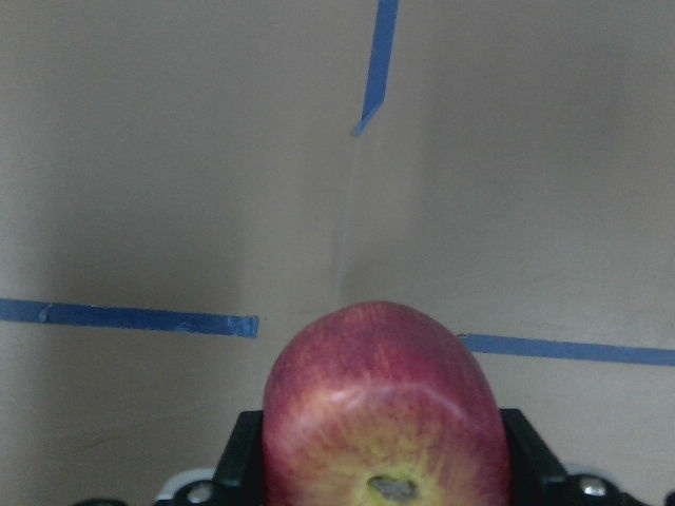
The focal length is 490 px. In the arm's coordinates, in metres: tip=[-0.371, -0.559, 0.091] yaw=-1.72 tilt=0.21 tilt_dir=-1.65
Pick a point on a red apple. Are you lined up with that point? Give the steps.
Red apple: at (383, 416)
Going straight down, the gripper lands at: (328, 349)
Error right in the image ≈ -0.005 m, after correcting for the viewing angle (in raw pixels, the point is right of the landing spot)
Error up in the image ≈ 0.015 m, after correcting for the viewing angle (in raw pixels, the point is below the landing spot)
Image right, in the arm's axes = (cos(yaw), sin(yaw)) = (cos(-1.72), sin(-1.72)) = (-0.149, -0.989)
Image up, in the arm's axes = (-sin(yaw), cos(yaw)) = (0.989, -0.149)
Move = error right * image right + error up * image up = -0.005 * (-0.149, -0.989) + 0.015 * (0.989, -0.149) = (0.016, 0.003) m
New position = tip + move = (-0.371, -0.559) + (0.016, 0.003) = (-0.355, -0.556) m
Distance to move = sqrt(0.016^2 + 0.003^2) = 0.016 m
Lined up (within 0.02 m)? 0.016 < 0.02, so yes
